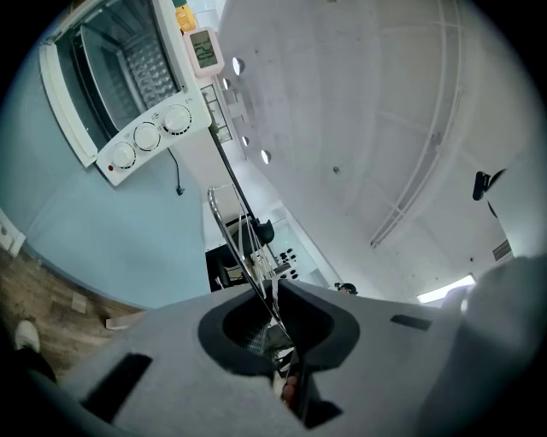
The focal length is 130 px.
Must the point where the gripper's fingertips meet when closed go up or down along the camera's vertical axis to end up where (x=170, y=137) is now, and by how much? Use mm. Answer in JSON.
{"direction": "up", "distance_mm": 193}

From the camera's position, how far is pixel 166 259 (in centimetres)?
28.7

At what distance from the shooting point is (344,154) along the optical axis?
9.052 feet

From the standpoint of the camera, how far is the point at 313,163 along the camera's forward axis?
4.068 meters

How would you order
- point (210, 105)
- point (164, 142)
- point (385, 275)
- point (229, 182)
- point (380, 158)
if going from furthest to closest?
point (210, 105), point (385, 275), point (380, 158), point (229, 182), point (164, 142)

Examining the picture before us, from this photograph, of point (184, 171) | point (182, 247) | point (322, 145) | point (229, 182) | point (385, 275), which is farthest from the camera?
point (322, 145)

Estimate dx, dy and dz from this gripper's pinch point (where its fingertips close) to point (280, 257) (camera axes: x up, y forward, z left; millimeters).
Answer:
(-1611, 4916, -304)

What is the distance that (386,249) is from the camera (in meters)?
2.488

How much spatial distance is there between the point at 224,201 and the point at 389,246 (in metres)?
3.547

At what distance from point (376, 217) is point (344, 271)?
1.566m

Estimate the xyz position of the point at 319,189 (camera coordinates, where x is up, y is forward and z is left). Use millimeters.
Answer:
(919, 4312, -1617)

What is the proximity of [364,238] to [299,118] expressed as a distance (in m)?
4.060

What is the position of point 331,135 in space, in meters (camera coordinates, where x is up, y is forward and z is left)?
(2.073, 2.813, -1.487)

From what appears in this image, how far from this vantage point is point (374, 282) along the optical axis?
243.8 cm

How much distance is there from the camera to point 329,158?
10.822 feet

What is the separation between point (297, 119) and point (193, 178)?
412.3 cm

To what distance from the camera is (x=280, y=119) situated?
4052 millimetres

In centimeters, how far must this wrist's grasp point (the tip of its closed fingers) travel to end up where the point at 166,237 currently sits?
40.1

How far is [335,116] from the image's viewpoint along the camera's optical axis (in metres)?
2.391

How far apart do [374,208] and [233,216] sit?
124.77 inches

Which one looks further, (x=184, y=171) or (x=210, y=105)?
(x=210, y=105)

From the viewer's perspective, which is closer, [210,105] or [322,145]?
[322,145]

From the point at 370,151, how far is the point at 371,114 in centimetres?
73.3

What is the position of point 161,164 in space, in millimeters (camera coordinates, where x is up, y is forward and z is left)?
(221, 422, 474)

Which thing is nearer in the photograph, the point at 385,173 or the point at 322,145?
the point at 385,173

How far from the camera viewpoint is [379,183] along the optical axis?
224.3 centimetres

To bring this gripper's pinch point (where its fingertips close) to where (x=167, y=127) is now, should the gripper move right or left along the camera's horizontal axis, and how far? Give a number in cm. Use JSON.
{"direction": "left", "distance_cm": 18.8}
